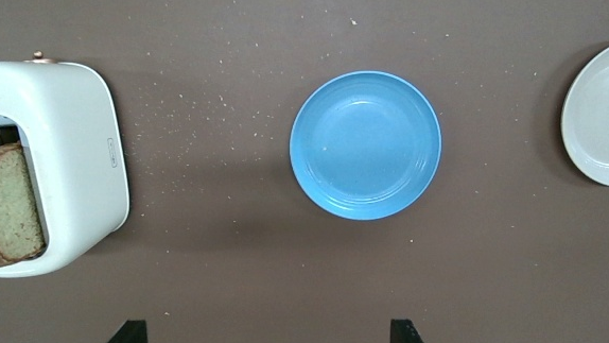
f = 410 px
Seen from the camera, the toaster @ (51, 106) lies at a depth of 16.1 inches.
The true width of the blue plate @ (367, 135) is 7.8 inches.
